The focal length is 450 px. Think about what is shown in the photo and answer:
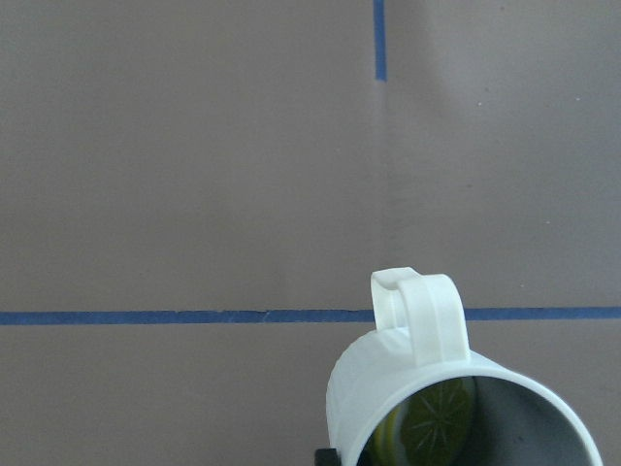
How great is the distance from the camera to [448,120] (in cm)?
40.3

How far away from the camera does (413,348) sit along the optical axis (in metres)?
0.178

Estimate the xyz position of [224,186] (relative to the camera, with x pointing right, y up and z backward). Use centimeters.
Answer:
(-7.2, 4.0, -37.5)

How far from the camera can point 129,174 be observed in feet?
1.210

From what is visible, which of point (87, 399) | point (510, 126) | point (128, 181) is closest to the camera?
point (87, 399)

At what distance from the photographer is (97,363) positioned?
344mm

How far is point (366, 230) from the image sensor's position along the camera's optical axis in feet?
1.248

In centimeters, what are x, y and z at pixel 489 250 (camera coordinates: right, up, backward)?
(15.3, -1.3, -38.8)

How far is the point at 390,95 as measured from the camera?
0.401 m

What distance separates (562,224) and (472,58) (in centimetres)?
17.1

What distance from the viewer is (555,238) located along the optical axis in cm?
39.6

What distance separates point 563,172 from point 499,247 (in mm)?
95

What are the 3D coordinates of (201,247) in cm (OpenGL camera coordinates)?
(-8.9, -0.9, -36.5)

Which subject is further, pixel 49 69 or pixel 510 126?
pixel 510 126

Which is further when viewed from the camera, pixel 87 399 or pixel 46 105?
pixel 46 105

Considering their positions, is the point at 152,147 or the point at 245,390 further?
the point at 152,147

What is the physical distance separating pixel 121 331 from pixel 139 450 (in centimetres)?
9.0

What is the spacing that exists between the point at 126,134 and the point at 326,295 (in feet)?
0.695

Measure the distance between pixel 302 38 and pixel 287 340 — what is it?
263 mm

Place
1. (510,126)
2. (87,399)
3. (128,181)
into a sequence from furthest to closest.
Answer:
(510,126) → (128,181) → (87,399)

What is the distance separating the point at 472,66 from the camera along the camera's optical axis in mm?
414

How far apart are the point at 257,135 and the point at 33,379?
10.11 inches

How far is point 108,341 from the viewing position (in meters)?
0.347
